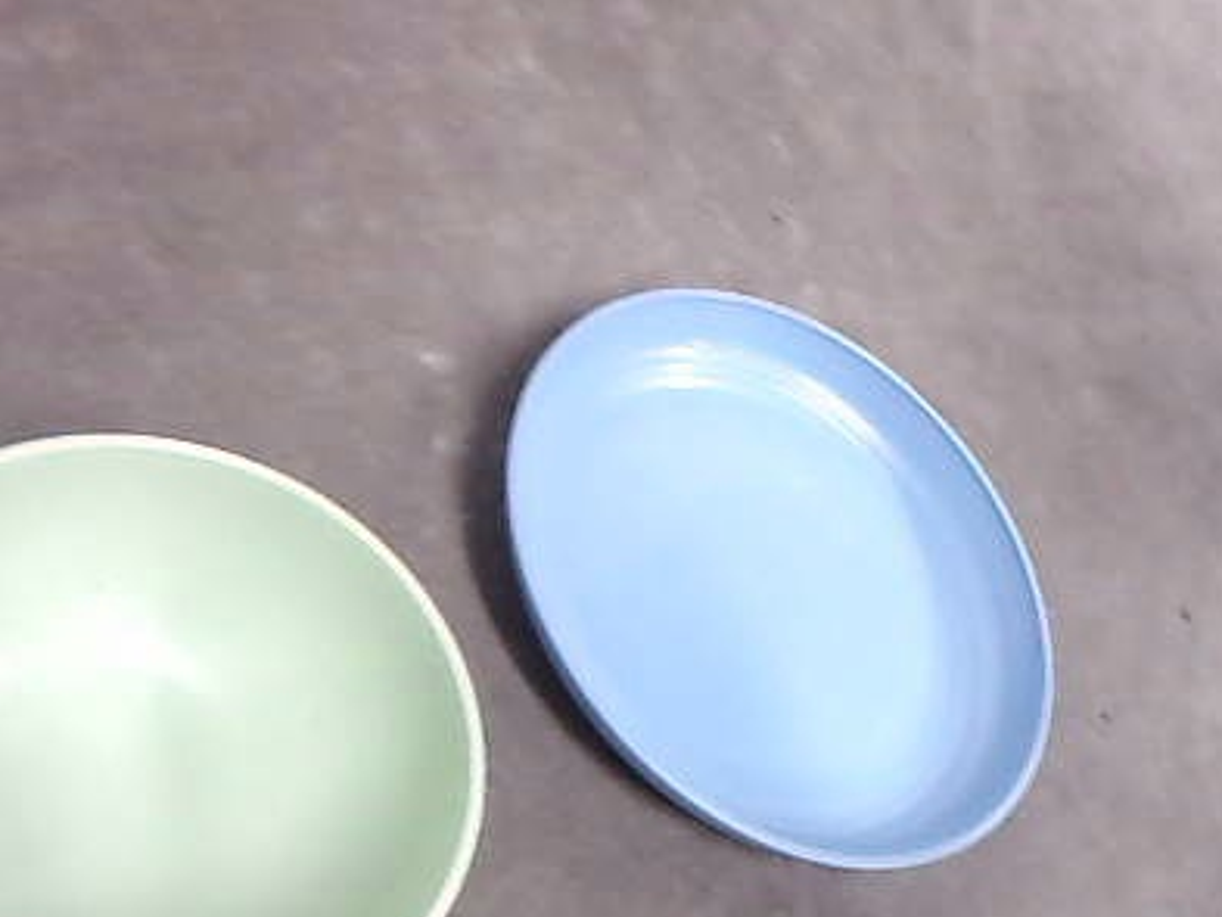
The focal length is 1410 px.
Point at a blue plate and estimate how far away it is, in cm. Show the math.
Position in the image: (785, 595)
Opposite edges: (547, 351), (1008, 812)
Size in the image = √((1008 - 547)² + (812 - 351)²) = 652 px
Actual size ≈ 19.8 cm
Distance = focal length · actual size / size in the image = 1410 · 19.8 / 652 = 42.8 cm
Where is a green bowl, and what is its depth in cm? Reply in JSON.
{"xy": [129, 735], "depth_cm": 33.3}
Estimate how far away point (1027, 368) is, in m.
0.585
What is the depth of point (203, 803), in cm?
32.9
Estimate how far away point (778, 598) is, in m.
0.450
